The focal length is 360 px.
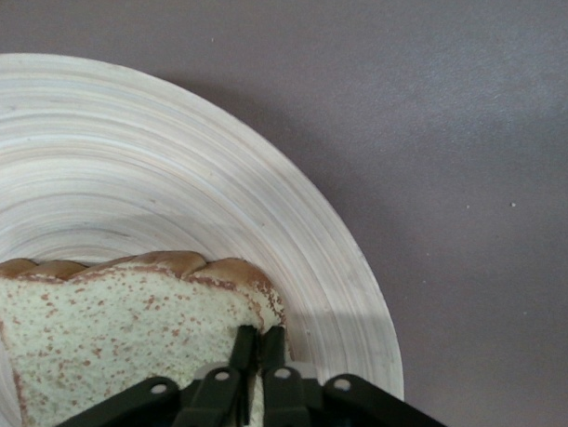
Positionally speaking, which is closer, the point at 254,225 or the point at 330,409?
the point at 330,409

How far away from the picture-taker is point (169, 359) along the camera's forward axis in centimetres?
15.7

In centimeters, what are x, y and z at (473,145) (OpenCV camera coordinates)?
(9.0, -3.2, 17.0)

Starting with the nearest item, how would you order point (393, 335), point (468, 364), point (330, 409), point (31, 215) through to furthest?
point (330, 409), point (393, 335), point (31, 215), point (468, 364)

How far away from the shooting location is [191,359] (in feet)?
0.511

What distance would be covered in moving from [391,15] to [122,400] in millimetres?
185

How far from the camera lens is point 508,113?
16.7 centimetres

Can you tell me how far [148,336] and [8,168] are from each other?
9.6 centimetres

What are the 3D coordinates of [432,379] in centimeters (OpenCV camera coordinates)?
(8.0, 8.9, 19.0)

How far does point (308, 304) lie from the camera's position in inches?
5.94

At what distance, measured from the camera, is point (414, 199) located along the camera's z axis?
0.579 ft

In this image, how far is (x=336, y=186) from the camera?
0.585ft

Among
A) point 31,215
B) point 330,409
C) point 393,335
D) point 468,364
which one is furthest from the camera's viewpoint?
point 468,364

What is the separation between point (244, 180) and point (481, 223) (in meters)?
0.119

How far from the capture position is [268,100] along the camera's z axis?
0.571ft

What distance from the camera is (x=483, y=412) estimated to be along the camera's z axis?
0.191 meters

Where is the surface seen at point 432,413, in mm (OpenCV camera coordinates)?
(81, 109, 193)

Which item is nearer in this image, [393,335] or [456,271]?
[393,335]

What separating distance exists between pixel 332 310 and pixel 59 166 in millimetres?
133

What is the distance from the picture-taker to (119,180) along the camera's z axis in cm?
15.6

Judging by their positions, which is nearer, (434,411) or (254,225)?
(254,225)

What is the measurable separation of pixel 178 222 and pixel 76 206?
0.163ft

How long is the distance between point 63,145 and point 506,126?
0.199 m
